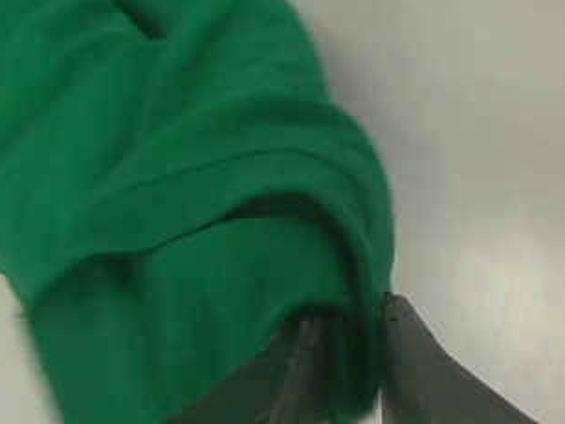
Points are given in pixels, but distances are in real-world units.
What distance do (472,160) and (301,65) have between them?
0.091m

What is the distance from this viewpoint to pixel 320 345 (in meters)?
0.120

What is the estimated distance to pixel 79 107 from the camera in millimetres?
268

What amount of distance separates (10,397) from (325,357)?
0.232m

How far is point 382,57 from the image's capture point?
299 mm

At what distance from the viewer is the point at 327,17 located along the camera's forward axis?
0.304 m

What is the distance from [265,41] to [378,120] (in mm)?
66

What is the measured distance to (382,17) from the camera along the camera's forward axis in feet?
0.983

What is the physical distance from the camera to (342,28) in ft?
0.993

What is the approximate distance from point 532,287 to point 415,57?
0.107 metres

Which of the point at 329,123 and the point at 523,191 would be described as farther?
the point at 523,191

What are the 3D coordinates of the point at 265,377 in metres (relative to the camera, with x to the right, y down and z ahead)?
(-0.002, 0.023, 0.099)

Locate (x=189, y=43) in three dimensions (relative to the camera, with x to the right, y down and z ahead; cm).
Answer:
(-3.3, -6.1, 26.7)

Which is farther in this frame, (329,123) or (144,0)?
(144,0)

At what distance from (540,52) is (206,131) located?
0.155 meters

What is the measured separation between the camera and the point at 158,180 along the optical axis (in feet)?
0.679

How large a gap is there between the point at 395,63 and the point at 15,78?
0.148 m

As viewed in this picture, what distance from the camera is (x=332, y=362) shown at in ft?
0.476

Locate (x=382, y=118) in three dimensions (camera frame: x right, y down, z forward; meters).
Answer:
(0.042, -0.039, 0.299)

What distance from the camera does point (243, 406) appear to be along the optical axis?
0.295ft
